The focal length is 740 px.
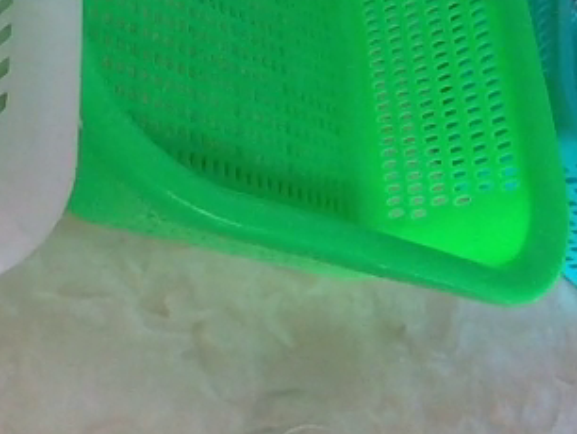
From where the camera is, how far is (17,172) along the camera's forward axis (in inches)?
6.46

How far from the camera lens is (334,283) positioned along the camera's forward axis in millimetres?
381

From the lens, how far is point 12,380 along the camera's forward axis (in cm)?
25.0

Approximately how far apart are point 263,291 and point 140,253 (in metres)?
0.067

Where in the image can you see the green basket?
(313,21)

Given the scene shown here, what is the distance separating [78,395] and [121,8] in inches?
6.97

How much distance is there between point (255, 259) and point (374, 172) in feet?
0.332

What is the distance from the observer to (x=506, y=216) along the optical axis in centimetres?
35.8

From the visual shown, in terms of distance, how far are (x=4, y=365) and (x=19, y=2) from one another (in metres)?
0.128

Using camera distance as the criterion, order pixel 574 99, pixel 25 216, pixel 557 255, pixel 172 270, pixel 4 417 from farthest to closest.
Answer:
pixel 574 99 > pixel 557 255 > pixel 172 270 > pixel 4 417 > pixel 25 216

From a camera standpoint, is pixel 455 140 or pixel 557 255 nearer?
pixel 557 255

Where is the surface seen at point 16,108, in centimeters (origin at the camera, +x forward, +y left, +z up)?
(17.4, 6.6, 2.6)

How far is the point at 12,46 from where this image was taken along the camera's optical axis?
18.3 centimetres

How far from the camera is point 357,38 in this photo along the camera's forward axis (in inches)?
17.60

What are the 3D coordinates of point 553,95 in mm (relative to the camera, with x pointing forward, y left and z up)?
(393, -133, 61)

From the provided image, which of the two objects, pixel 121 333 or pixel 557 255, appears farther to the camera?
pixel 557 255

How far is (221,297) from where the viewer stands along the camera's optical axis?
32.7 cm

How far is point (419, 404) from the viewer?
395 millimetres
